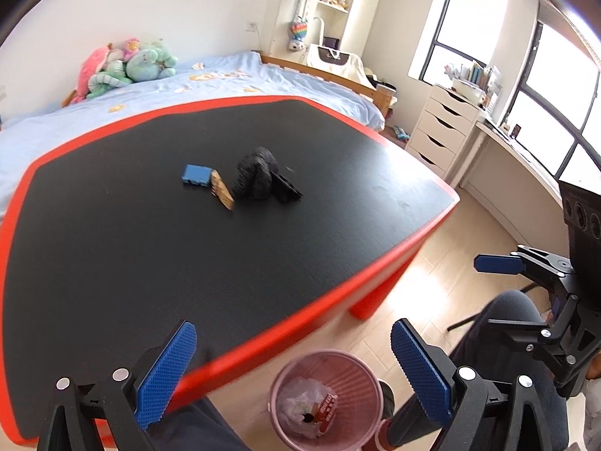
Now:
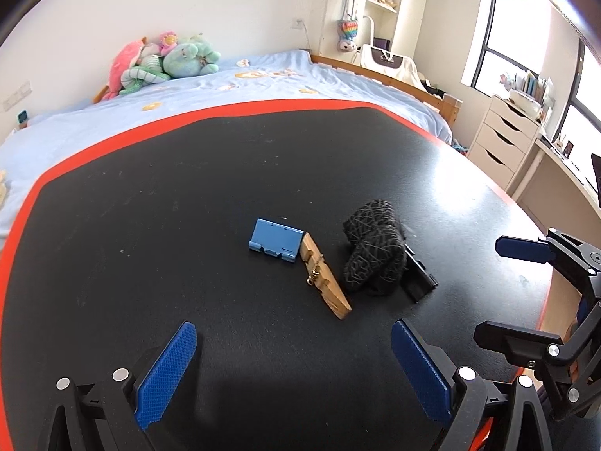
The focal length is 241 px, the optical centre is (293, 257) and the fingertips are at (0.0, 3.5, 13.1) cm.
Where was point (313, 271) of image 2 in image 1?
[215, 186]
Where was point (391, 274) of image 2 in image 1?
[259, 183]
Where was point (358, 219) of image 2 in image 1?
[243, 158]
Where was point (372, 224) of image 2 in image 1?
[250, 159]
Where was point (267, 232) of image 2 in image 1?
[192, 171]
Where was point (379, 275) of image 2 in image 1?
[253, 184]
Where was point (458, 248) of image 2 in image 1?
[338, 181]
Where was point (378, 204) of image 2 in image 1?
[256, 148]
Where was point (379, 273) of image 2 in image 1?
[252, 183]
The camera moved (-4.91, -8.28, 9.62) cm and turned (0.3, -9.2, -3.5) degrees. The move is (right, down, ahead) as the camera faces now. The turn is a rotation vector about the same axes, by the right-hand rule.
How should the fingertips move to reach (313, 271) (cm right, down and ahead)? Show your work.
Same point in image 1: (215, 186)
Lens distortion: too large to triangulate
Depth by eye ≈ 14.1 cm
Right of the camera = (x - centre x) * depth / focal length = (313 - 293) * 14.1 / 241 = 1.2 cm
Down from the camera = (y - centre y) * depth / focal length = (271 - 257) * 14.1 / 241 = 0.8 cm
Offset = (right, down, depth) - fingertips = (1.2, 0.8, 14.1) - (0.0, 3.5, 13.1) = (1.2, -2.7, 1.0) cm
Between the fingers? no
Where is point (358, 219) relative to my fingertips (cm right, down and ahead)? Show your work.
Same point in image 1: (243, 158)
Lens distortion: too large to triangulate
Depth by eye ≈ 15.4 cm
Right of the camera ≈ 4.3 cm
Down from the camera ≈ -2.5 cm
Offset = (right, down, depth) - fingertips = (4.3, -2.5, 15.4) - (0.0, 3.5, 13.1) = (4.3, -6.0, 2.3) cm
Between the fingers? no
